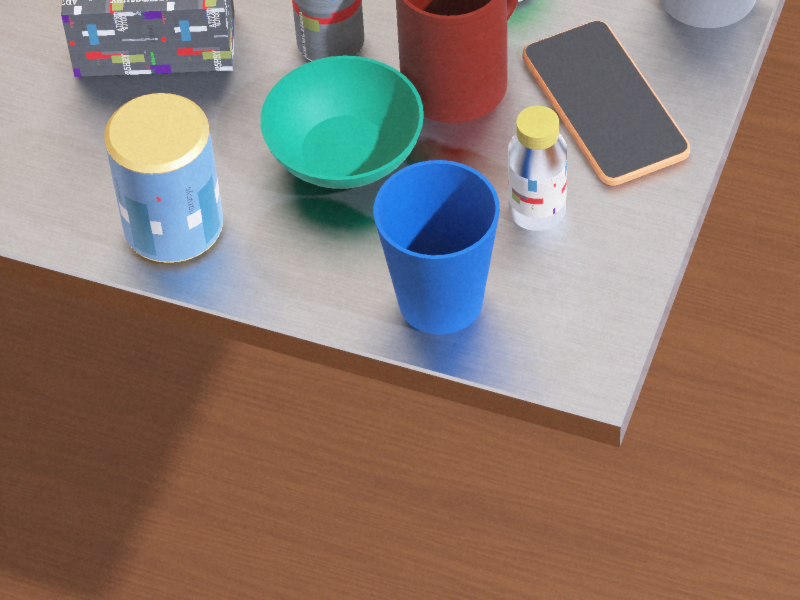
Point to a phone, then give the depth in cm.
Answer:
(606, 103), 187.7 cm

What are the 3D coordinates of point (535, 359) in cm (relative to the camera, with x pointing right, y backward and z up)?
(9.5, -174.9, -4.2)

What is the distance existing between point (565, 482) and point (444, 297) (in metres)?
0.771

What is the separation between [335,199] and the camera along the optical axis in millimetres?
1842

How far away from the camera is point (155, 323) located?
2594 millimetres

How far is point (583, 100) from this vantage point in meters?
1.880

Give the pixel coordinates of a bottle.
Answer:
(537, 170)

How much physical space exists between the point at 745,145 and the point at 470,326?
100.9 centimetres

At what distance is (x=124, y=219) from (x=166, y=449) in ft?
2.416

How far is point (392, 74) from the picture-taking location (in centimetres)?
186.4

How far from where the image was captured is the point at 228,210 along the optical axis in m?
1.840

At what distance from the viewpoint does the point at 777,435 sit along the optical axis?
248.0 centimetres

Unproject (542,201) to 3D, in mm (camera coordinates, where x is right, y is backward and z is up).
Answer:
(103, -1790, 71)

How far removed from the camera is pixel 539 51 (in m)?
1.911

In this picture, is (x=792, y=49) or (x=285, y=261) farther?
(x=792, y=49)

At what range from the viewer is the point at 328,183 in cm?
180.9

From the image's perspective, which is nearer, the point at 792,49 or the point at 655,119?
the point at 655,119

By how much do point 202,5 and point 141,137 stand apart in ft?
0.555
